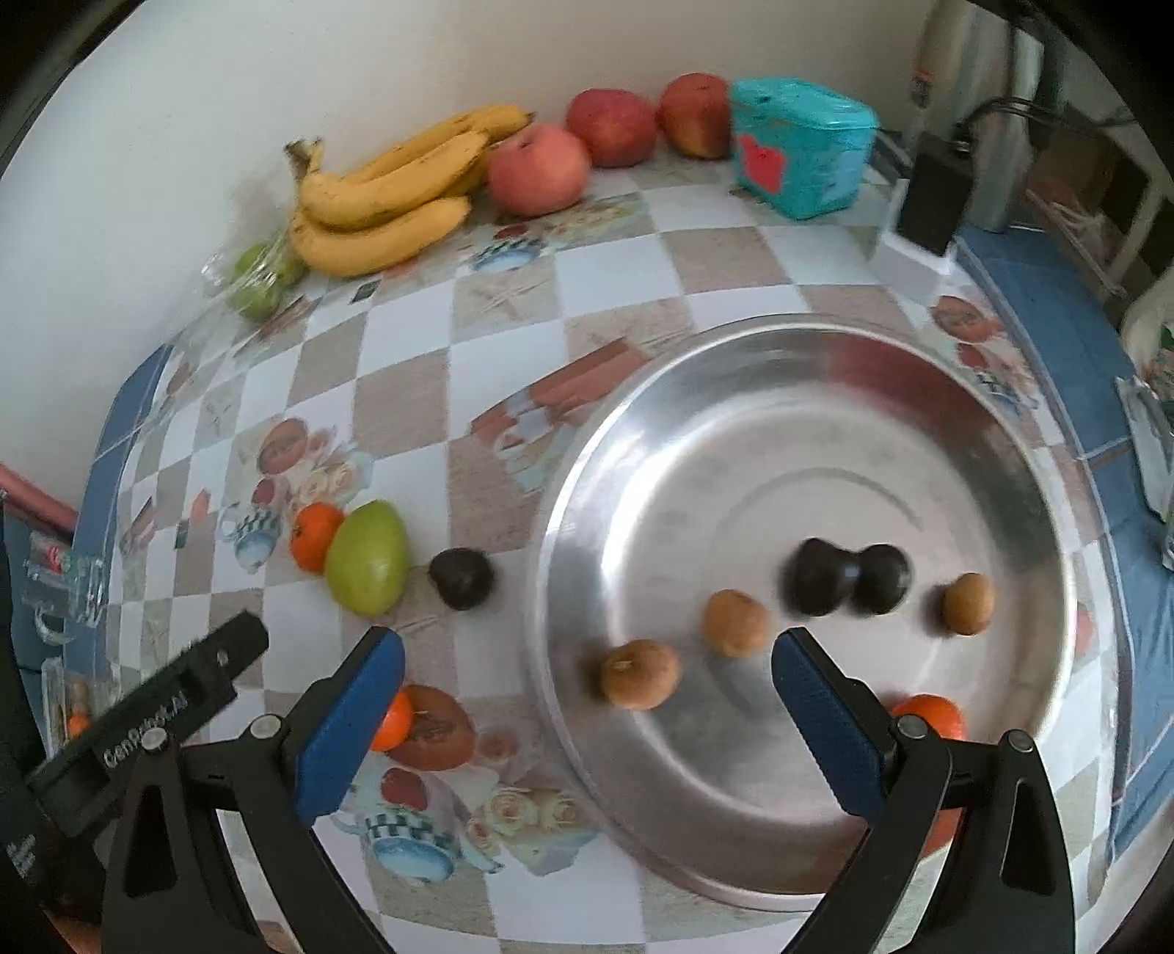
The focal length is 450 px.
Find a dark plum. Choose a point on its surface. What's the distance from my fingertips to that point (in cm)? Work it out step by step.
Where the fingertips would meet: at (588, 628), depth ≈ 12.9 cm
Dark plum: at (461, 578), depth ≈ 17.3 cm
Forward = object depth - fingertip depth = 17.3 - 12.9 = 4.4 cm
Right of the fingertips ≈ -5.0 cm
Down from the fingertips ≈ -0.7 cm
Distance = √(forward² + right² + down²) = √(4.4² + (-5.0)² + (-0.7)²) = 6.7 cm
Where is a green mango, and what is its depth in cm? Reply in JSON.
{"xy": [367, 558], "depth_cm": 17.1}
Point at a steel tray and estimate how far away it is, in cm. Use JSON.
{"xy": [954, 412], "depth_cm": 15.0}
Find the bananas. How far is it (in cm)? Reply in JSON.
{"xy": [382, 199], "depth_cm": 24.3}
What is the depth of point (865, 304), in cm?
20.2
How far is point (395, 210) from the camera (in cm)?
25.4
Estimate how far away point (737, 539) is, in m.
0.175
